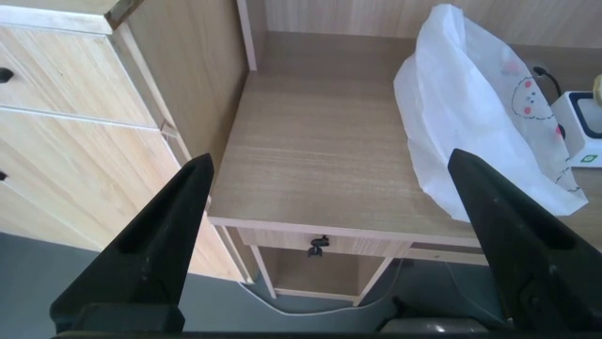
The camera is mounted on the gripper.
I'm checking: pixel (81, 264) further than 80 in from the camera? Nope
How far does pixel (378, 96) lie from the point of view of this shot? Use inches. About 22.6 in.
Which is at a greater distance from the camera, pixel (164, 30) or pixel (286, 307)? Pixel (286, 307), I'd say.
How far does the camera sit from pixel (545, 297)? Use inches. About 3.1 in from the camera.
